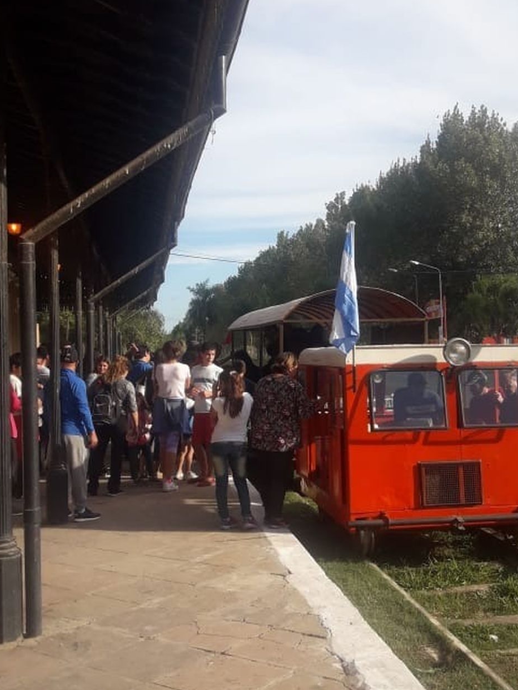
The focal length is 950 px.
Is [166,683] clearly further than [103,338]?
No

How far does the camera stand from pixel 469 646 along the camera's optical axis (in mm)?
6086

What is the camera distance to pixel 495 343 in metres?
8.50

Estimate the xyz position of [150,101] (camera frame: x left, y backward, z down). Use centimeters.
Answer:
(81, -713, -183)

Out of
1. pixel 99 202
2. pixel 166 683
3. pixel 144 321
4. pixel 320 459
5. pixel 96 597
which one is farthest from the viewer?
pixel 144 321

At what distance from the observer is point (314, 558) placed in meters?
8.63

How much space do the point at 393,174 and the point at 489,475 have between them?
37.5m

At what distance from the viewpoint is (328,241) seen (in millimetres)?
56333

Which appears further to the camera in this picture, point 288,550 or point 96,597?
point 288,550

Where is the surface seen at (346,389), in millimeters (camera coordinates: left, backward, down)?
(-751, -8093, 381)

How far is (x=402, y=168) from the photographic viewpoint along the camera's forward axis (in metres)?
43.7

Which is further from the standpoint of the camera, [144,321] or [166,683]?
[144,321]

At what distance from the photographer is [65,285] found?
2382 cm

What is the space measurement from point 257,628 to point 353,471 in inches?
103

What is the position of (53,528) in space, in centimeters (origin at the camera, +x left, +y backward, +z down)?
(186, -876, 167)

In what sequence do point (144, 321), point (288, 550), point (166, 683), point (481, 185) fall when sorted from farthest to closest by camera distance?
point (144, 321) > point (481, 185) > point (288, 550) > point (166, 683)

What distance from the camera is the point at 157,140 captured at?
827 centimetres

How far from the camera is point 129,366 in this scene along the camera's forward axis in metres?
12.3

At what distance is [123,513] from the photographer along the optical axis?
31.2 feet

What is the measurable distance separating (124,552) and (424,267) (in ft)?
112

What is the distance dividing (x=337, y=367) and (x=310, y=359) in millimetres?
1497

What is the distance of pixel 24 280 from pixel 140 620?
7.05 feet

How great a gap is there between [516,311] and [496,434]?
89.9ft
